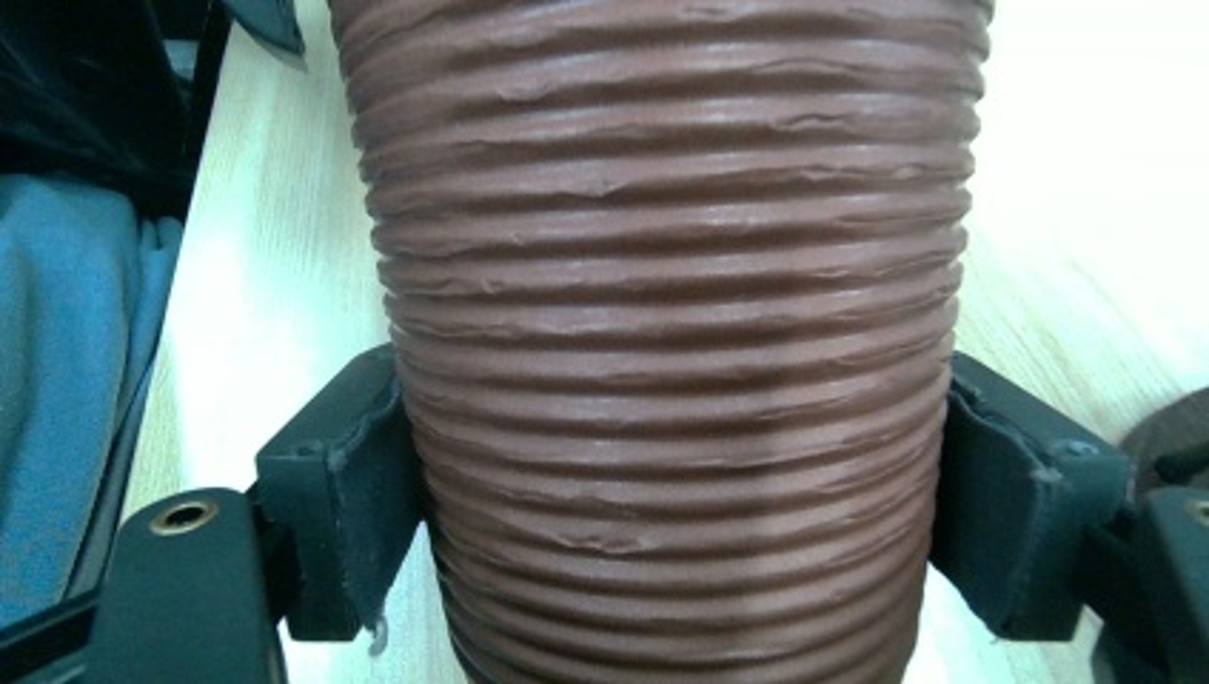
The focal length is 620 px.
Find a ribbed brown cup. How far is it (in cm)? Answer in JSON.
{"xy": [665, 172], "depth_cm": 4.9}
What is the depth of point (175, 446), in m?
0.189
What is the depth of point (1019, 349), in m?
0.190
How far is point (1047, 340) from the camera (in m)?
0.190
